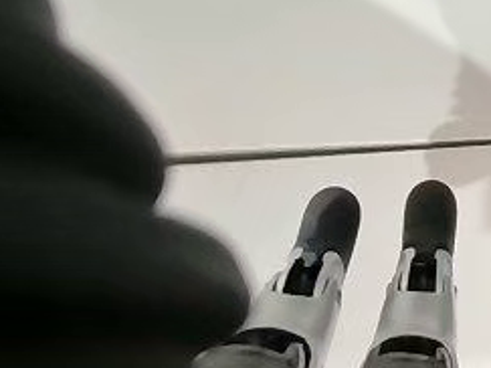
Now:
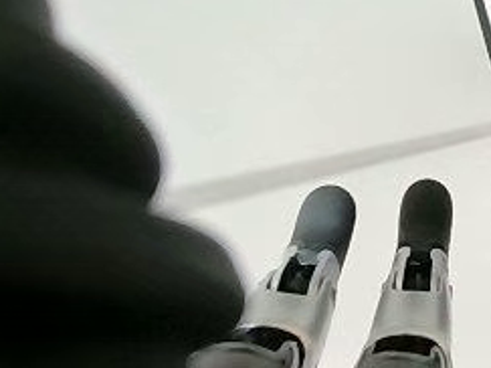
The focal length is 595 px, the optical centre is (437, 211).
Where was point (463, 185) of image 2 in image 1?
out of view
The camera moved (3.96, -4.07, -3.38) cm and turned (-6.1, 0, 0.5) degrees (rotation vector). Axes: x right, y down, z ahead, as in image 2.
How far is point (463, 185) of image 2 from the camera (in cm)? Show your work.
Same point in image 1: out of view, so can't triangulate
Estimated depth ~ 40.7 cm
